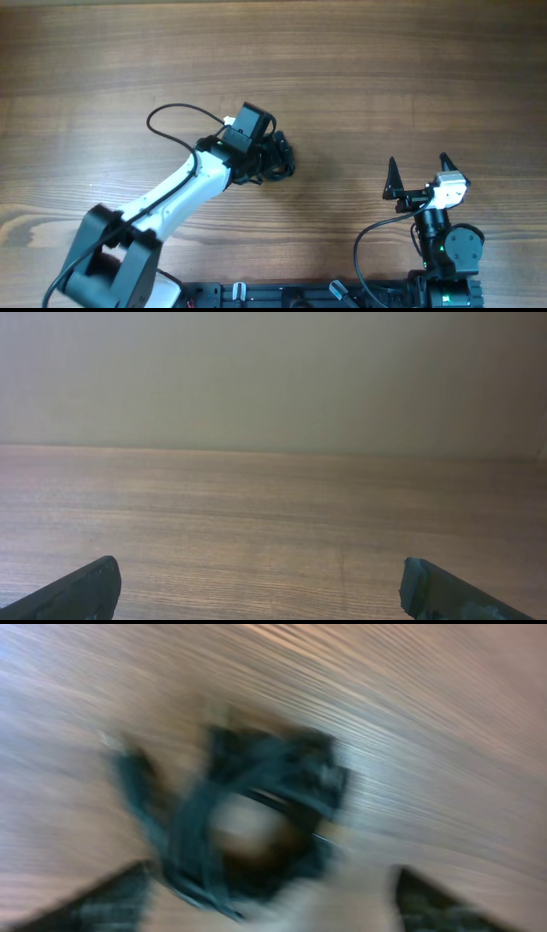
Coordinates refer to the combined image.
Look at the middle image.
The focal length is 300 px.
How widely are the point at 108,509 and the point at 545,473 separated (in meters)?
0.76

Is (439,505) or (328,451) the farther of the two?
(328,451)

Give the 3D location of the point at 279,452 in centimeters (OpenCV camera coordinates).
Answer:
(1.3, -2.9, 63.3)

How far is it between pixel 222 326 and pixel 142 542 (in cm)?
39.1

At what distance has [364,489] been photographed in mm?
501

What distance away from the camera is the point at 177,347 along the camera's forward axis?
55.4cm

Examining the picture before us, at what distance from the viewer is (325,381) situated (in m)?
0.57

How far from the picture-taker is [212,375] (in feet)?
1.88

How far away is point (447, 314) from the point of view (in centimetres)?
50.5

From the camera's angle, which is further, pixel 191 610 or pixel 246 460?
pixel 246 460

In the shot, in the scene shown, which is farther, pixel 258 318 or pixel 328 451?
pixel 328 451

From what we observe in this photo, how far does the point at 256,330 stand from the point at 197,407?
19.0 centimetres

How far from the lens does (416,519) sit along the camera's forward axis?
0.43m

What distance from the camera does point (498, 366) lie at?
1.762ft

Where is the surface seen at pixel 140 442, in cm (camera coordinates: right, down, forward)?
(-29.5, -5.1, 65.0)

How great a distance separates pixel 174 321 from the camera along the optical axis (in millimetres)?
534

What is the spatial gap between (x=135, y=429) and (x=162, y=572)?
0.40m
